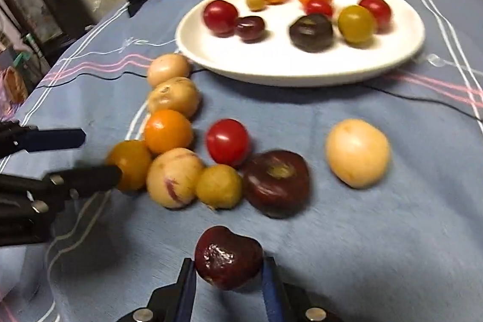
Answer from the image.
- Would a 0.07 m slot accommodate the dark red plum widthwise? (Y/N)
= Y
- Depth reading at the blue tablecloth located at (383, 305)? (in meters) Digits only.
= 0.11
